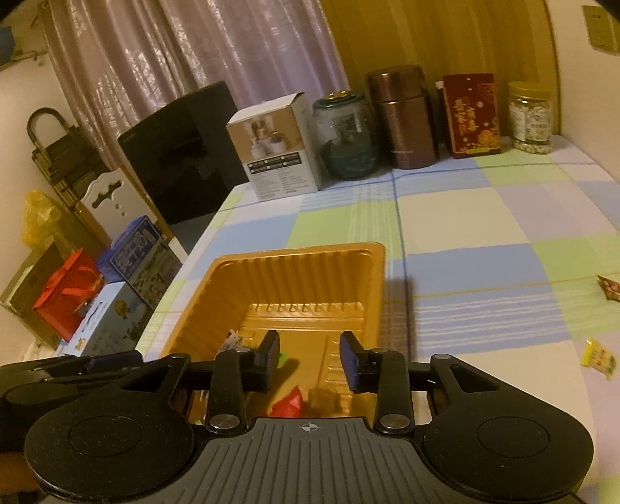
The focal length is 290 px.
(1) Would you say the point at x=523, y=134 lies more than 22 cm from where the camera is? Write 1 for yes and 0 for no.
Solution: 1
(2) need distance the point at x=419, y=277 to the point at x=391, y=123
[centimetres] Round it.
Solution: 32
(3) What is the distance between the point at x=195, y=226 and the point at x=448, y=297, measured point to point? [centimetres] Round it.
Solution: 86
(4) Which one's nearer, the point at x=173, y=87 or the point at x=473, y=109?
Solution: point at x=473, y=109
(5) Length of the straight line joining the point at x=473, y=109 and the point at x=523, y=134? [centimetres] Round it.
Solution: 13
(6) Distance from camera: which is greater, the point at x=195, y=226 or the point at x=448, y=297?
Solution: point at x=195, y=226
